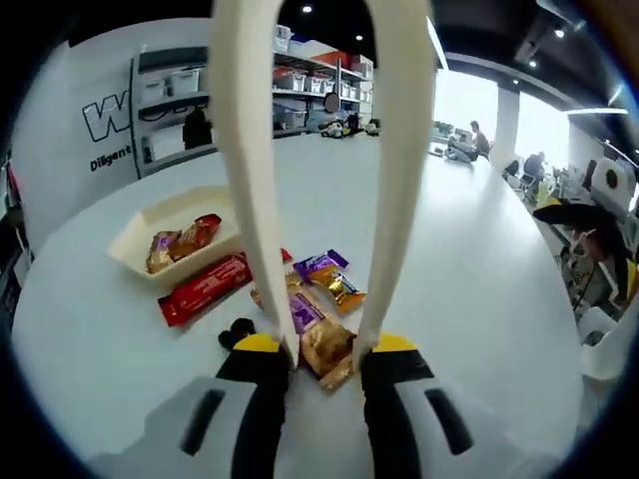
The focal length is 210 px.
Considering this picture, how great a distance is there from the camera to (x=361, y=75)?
3.256 m

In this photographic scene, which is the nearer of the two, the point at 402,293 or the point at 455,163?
the point at 402,293

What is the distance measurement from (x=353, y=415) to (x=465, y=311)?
120 millimetres

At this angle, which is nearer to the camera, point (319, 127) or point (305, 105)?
point (319, 127)

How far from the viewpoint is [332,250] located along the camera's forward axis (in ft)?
0.631

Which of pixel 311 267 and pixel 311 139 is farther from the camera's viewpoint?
pixel 311 139

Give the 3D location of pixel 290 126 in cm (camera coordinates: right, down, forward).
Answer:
(-43.2, -146.4, 240.4)

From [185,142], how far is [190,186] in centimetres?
186.5

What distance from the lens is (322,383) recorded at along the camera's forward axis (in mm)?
93

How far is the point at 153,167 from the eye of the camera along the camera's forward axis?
1.303 m

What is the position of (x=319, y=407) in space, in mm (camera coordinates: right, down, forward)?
(-3, 92, 89)

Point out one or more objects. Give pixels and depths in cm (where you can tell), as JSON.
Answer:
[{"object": "red bar wrapper", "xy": [205, 287], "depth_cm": 14.1}, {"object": "cream rectangular tray", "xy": [140, 235]}, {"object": "smooth matt table", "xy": [469, 259], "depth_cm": 19.5}]

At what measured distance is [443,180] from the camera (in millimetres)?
454

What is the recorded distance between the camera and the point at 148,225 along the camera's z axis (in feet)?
0.737

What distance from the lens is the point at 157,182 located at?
0.484 m

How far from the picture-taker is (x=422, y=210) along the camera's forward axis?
0.296m

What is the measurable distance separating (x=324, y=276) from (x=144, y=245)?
0.225 m

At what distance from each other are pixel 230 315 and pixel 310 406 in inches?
3.41
